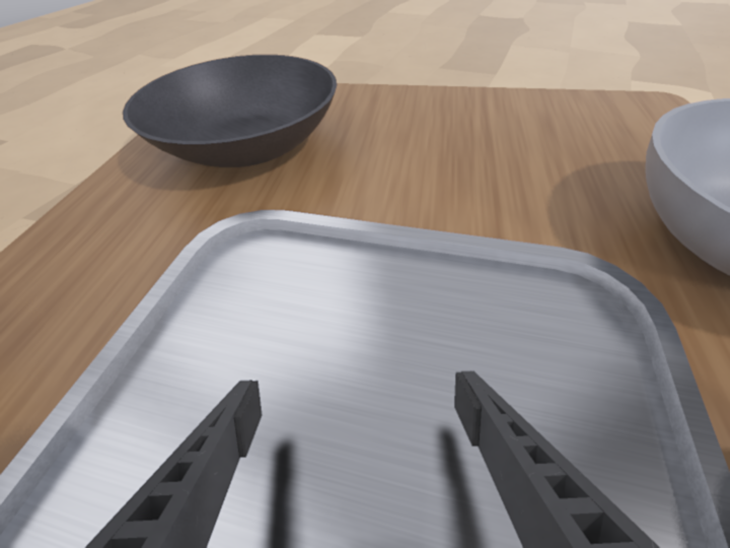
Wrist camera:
the point at (58, 252) side relative to gripper (left/right):
left
jaw tip to the bowl at (232, 109) distance:
0.28 m
gap fingertips the point at (63, 407):
0.11 m
fingertips to the tray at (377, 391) along approach axis:
0.02 m
remaining stroke from fingertips to the point at (58, 252):
0.10 m
